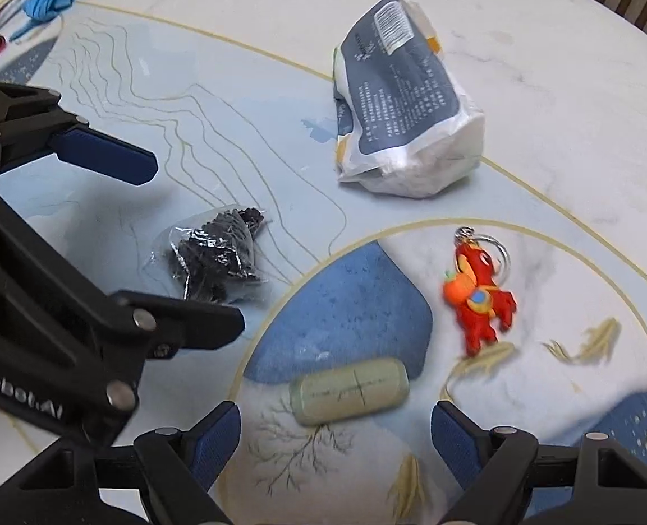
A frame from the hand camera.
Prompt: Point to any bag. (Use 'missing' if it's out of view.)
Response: (217, 260)

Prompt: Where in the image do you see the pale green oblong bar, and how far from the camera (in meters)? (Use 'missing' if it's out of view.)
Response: (349, 393), 0.167 m

